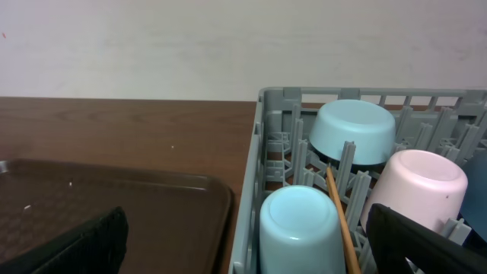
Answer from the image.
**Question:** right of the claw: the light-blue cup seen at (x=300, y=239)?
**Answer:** yes

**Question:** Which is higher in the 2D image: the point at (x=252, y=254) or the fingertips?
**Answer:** the fingertips

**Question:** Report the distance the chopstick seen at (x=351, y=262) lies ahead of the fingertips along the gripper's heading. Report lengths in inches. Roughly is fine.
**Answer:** 3

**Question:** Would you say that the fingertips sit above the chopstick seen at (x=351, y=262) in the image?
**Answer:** yes

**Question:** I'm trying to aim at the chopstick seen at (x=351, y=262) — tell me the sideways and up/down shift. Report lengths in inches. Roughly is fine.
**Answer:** 4 right, 5 down

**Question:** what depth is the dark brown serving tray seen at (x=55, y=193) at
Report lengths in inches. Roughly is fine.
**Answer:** 14

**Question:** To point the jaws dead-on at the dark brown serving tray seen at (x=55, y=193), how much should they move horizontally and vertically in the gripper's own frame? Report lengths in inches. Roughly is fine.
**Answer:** 10 left, 6 down

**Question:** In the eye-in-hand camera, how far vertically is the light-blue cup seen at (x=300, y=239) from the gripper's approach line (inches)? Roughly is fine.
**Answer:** 2 down

